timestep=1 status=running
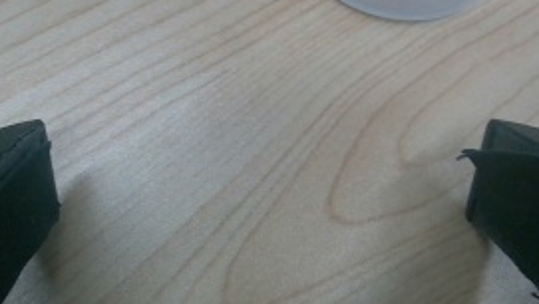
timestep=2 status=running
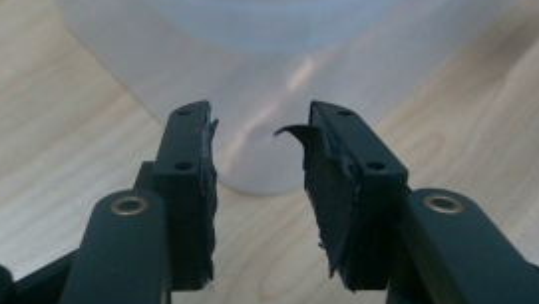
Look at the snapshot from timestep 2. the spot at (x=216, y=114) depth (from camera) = 8in
